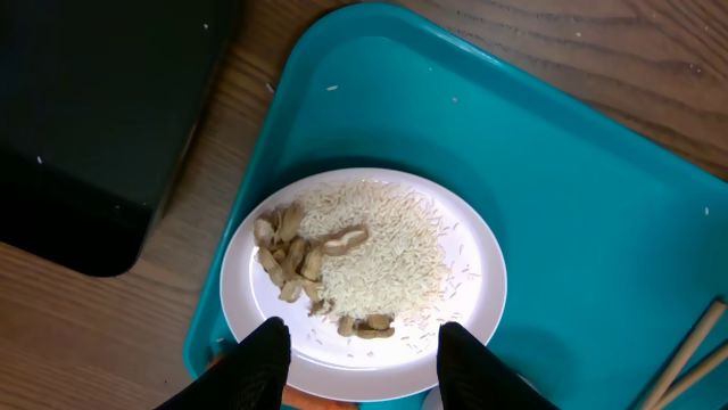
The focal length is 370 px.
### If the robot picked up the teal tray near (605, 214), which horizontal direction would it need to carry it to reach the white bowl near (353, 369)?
left

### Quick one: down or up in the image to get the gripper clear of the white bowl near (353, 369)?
up

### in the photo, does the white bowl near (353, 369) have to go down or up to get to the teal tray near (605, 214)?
up

